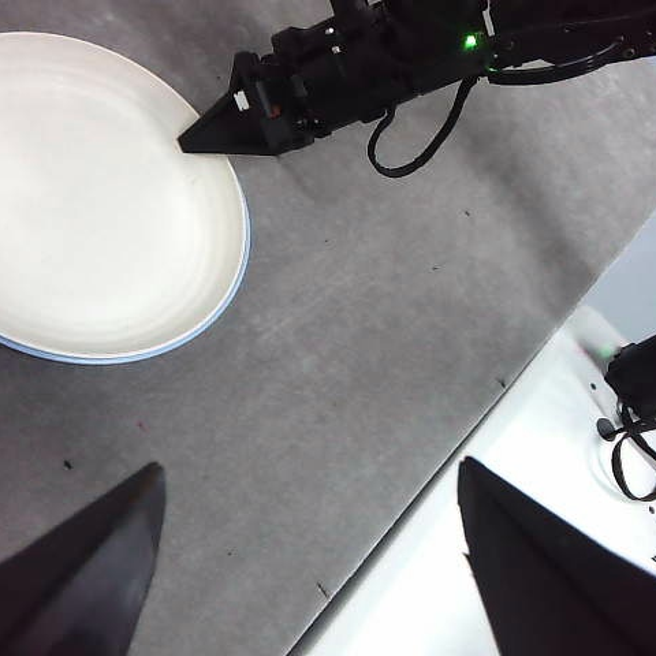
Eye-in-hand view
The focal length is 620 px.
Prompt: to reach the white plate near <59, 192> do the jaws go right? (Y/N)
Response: N

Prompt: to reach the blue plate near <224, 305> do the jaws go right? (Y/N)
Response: N

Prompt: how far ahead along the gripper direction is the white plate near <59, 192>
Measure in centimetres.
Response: 28.9 cm

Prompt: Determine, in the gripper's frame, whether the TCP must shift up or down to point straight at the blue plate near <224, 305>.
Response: down

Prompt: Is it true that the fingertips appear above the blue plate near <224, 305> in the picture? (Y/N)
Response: N

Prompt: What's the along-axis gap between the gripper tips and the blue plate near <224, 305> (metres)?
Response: 0.263 m

